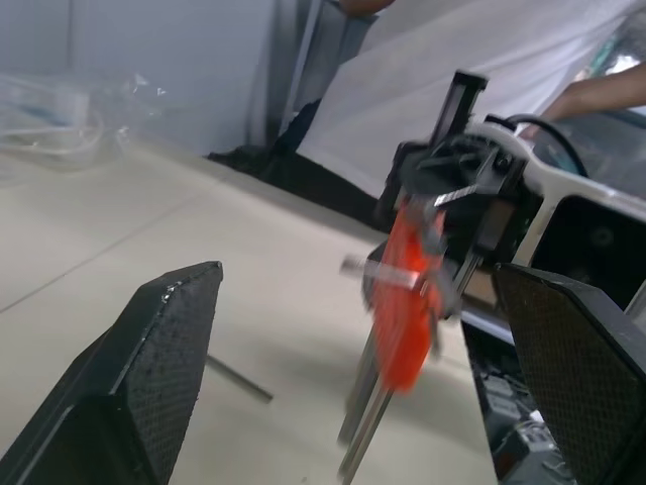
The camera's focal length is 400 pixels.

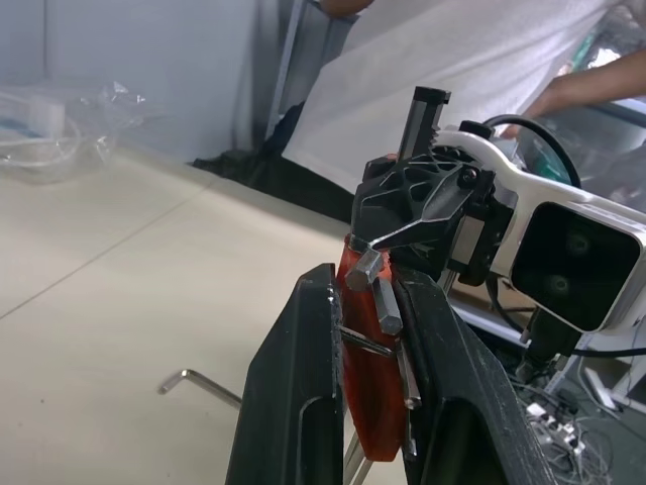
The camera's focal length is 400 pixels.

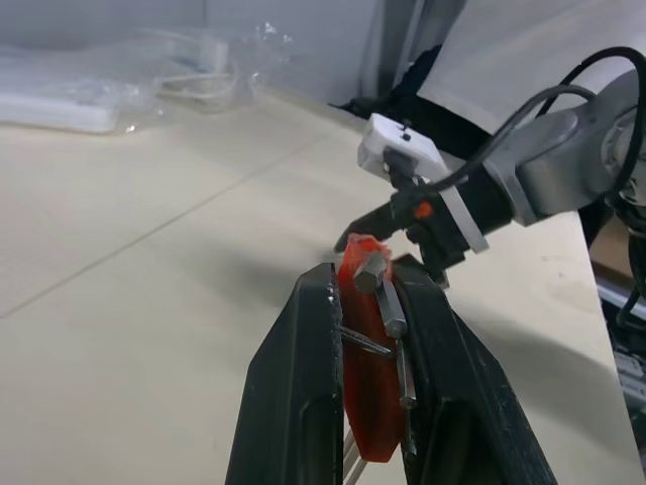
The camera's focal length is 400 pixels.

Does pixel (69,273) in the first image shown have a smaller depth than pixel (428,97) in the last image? Yes.
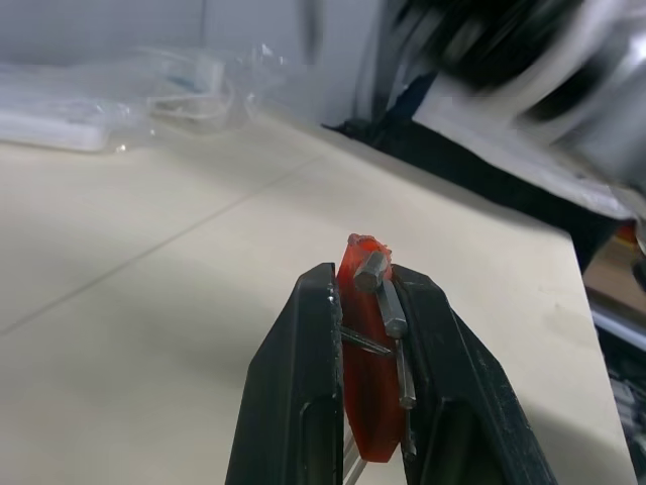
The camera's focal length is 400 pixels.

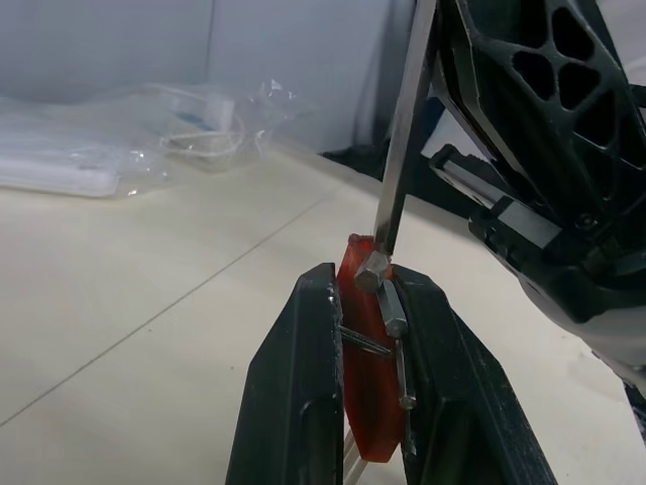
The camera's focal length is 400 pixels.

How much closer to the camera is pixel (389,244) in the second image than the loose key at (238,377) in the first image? 0.20 m.
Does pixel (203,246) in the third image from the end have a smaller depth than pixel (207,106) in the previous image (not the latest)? Yes.
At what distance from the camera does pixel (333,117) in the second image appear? 0.62 m.
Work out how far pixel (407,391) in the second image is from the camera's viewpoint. 0.06 m.
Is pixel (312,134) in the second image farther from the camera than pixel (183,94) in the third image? Yes.
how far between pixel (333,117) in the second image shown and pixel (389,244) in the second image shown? 0.55 m.
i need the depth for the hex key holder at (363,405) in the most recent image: 0.08 m.
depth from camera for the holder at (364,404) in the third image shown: 0.08 m.
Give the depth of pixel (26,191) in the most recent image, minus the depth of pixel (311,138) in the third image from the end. -0.18 m.
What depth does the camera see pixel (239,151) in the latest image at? 0.55 m.
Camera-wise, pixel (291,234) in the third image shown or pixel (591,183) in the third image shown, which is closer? Pixel (591,183) in the third image shown.
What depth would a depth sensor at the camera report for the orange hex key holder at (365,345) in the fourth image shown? 0.07 m.
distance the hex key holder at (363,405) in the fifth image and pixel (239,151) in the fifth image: 0.51 m.
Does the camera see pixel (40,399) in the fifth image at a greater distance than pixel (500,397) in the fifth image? Yes.
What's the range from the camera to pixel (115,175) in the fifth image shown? 0.39 m.
